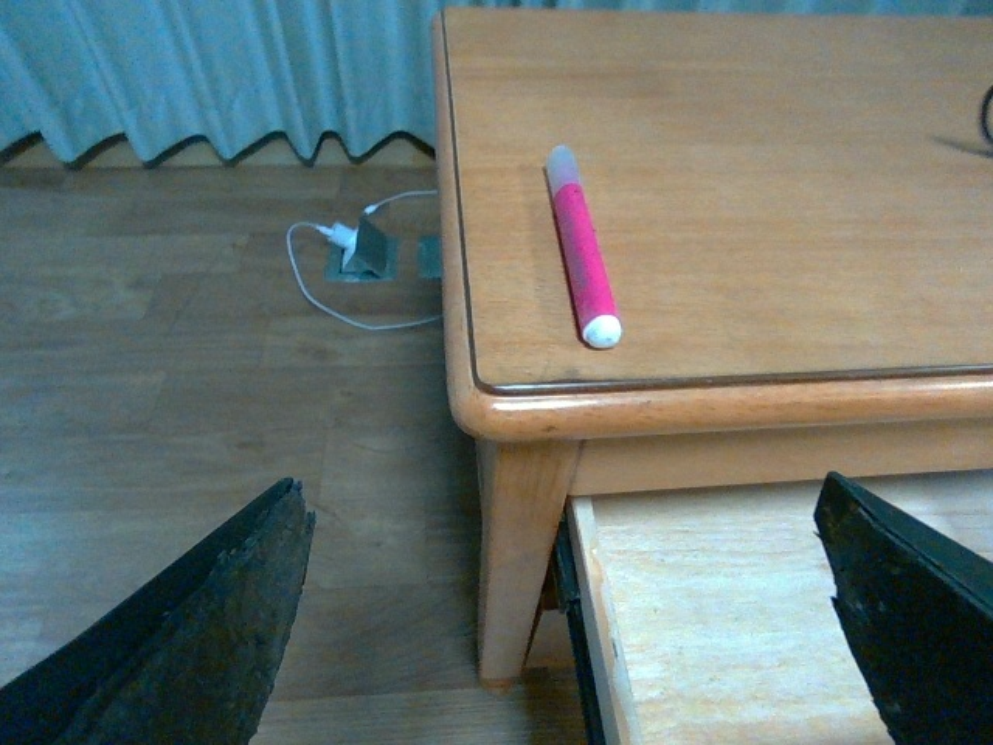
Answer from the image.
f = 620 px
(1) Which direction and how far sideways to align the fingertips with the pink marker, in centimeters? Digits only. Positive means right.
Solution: 2.8
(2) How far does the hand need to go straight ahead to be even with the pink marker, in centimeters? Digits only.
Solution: 18.1
